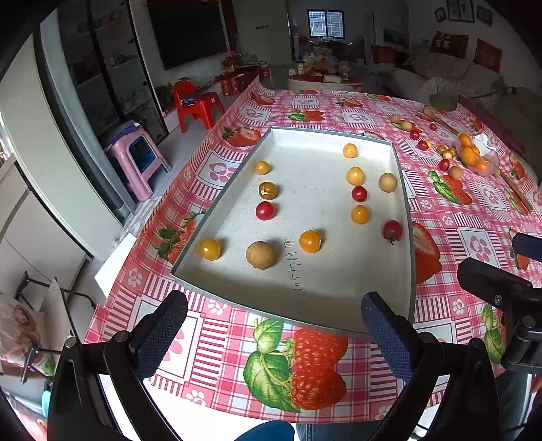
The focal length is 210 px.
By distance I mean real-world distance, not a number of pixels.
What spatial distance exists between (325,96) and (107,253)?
4.520 ft

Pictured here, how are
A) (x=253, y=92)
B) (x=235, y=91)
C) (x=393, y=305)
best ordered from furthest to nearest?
(x=235, y=91)
(x=253, y=92)
(x=393, y=305)

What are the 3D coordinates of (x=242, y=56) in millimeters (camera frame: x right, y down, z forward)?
(-588, -3321, 2889)

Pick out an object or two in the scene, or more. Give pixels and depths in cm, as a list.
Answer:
- brown fruit (261,254): 18.6 cm
- shallow grey tray (405,217): 19.4 cm

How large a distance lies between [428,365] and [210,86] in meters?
3.05

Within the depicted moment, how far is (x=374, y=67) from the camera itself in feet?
8.05

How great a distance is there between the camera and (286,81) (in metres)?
2.94

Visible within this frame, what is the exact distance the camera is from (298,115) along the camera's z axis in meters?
0.45

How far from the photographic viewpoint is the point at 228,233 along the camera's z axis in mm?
235

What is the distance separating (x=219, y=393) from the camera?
0.434 feet

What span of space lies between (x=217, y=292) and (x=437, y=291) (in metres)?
0.23

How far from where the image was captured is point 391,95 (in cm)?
209.4

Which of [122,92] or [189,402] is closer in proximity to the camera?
[189,402]

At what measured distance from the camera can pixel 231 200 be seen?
10.15 inches

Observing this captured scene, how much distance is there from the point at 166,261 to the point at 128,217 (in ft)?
4.11

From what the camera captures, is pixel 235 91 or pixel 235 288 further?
pixel 235 91

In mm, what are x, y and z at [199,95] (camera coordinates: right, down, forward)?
(-760, -1409, 1724)

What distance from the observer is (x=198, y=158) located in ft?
0.92
